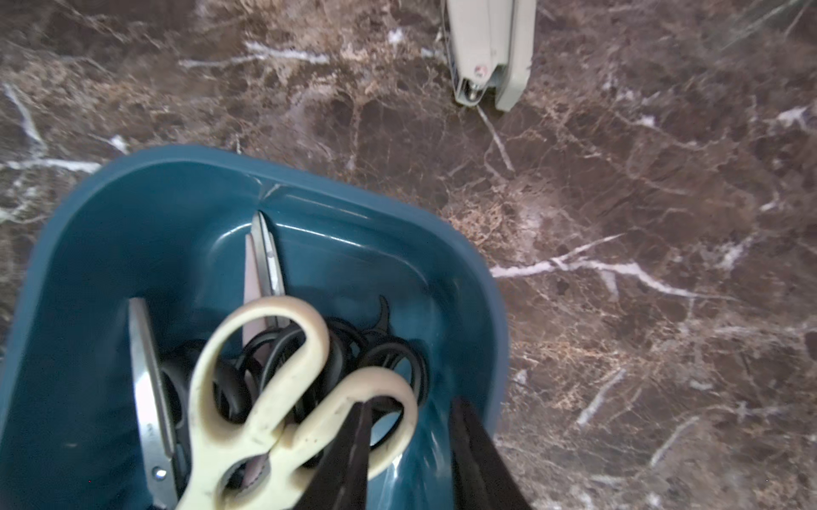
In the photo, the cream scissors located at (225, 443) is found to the left of the gripper.
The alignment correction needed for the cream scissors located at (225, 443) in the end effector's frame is 3.0 inches left and 1.0 inches down.
